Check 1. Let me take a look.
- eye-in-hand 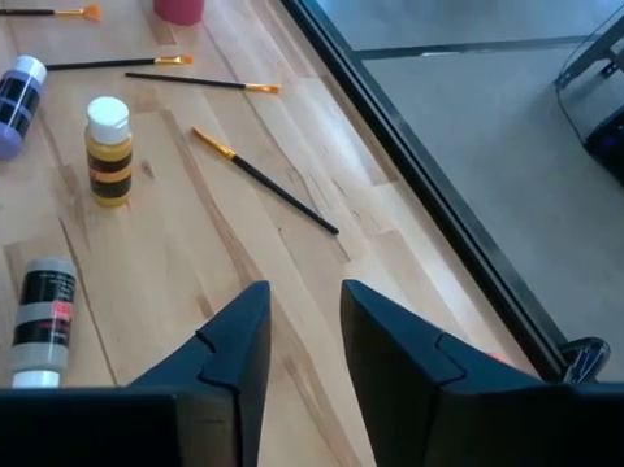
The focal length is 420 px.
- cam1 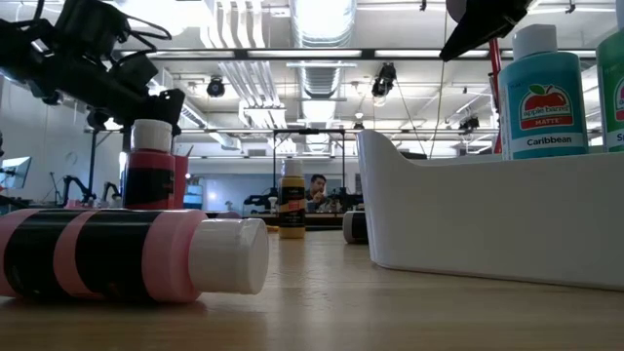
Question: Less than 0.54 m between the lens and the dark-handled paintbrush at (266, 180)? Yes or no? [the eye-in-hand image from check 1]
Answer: Yes

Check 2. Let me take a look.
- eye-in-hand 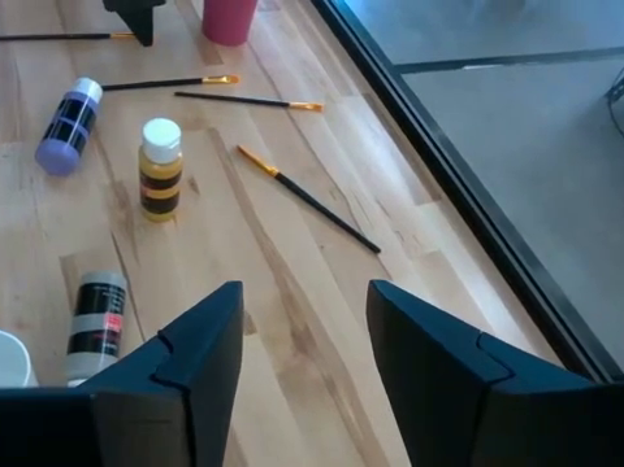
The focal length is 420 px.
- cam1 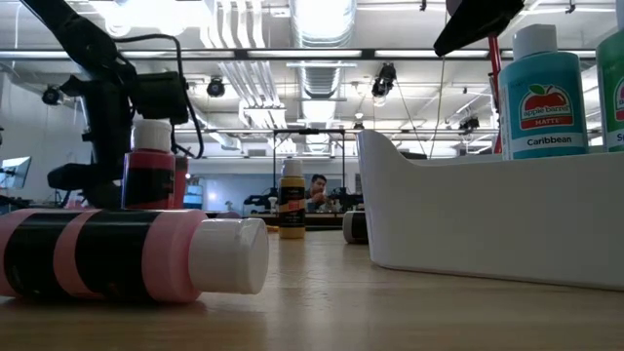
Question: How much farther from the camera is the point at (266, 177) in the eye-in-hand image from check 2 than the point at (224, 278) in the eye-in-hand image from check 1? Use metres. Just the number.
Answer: 0.074

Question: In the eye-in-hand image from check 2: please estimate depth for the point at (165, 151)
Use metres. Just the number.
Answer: 0.297

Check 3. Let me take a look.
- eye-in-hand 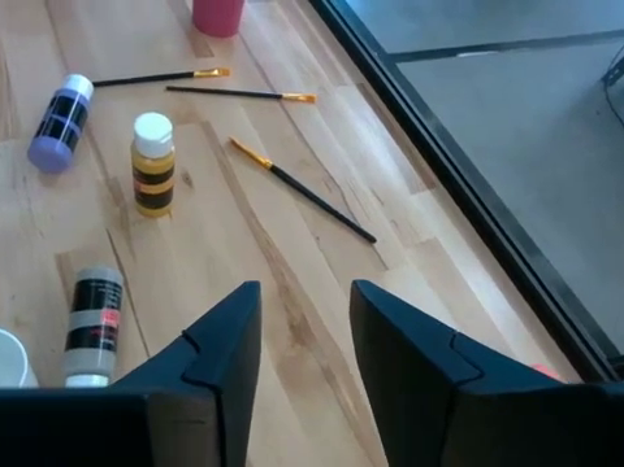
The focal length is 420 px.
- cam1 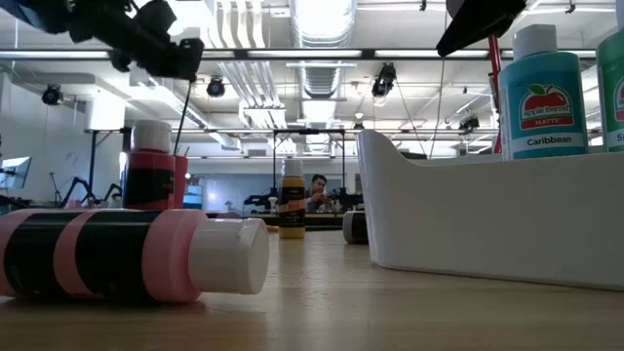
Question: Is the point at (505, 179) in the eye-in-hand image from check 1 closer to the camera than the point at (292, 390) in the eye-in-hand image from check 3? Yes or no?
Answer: No

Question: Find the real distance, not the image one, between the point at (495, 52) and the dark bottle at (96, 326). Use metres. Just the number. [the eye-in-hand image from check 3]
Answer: 2.646

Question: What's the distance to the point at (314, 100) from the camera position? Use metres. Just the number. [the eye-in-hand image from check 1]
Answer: 0.514

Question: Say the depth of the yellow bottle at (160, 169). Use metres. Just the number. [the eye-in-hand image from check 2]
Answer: 0.311

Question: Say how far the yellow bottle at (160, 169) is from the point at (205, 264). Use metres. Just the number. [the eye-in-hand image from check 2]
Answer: 0.094

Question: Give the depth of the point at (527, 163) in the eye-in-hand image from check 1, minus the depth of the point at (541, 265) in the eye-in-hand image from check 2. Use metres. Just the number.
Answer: 0.437

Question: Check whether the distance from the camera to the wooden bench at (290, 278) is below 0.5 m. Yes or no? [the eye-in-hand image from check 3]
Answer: Yes

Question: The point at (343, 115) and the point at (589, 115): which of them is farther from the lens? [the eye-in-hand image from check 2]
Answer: point at (589, 115)

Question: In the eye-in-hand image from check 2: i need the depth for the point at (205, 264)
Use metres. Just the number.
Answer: 0.362

